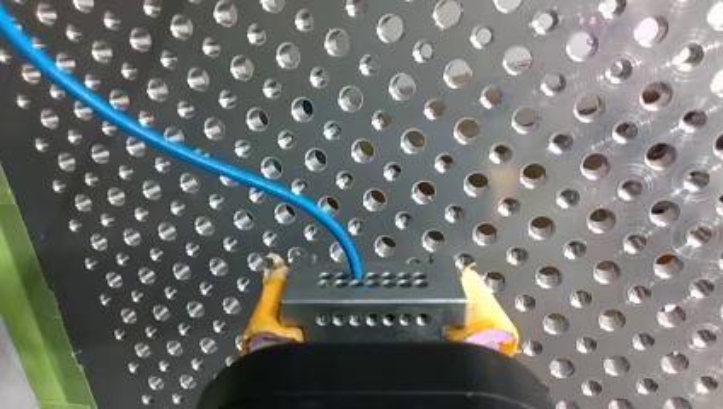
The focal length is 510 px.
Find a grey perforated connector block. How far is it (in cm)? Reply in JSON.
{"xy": [399, 305], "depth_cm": 11.1}
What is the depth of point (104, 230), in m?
0.244
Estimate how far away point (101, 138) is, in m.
0.227
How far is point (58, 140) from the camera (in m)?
0.233
